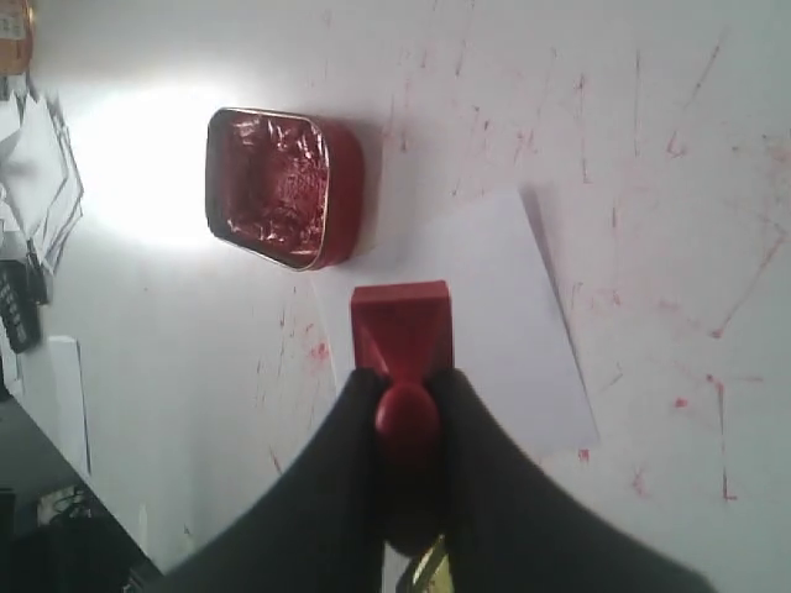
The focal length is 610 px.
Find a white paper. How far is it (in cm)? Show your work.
Pixel: (64, 351)
Edge pixels: (61, 336), (76, 469)
Span in the image = sqrt((76 - 61)^2 + (469 - 336)^2) = 134 px
Real span: about 16.1 cm
Depth = focal length * real span / span in the image = 610 * 16.1 / 134 = 73.3 cm
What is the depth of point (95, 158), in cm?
60.2
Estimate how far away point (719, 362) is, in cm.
19.4
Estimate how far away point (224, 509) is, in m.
0.45
